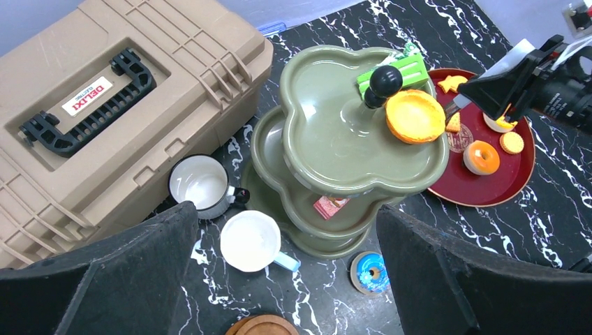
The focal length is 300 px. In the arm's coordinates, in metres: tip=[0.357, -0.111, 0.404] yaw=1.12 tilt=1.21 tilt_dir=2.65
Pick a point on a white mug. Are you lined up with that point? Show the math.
White mug: at (249, 235)
Spot straight below the gripper: (263, 248)
Offset right in the image ≈ -0.020 m
Offset up in the image ≈ 0.018 m
Image right, in the arm's axes = (cos(yaw), sin(yaw)) = (cos(1.12), sin(1.12)) = (0.436, 0.900)
Image up, in the arm's axes = (-sin(yaw), cos(yaw)) = (-0.900, 0.436)
Move = offset right × image right + offset up × image up = -0.020 × (0.436, 0.900) + 0.018 × (-0.900, 0.436) = (-0.025, -0.010) m
New position = tip + move = (0.357, -0.111) + (-0.025, -0.010) = (0.332, -0.121) m
Distance to move = √((-0.025)² + (-0.010)²) = 0.027 m
Lined up (within 0.02 m)? 0.027 ≥ 0.02, so no
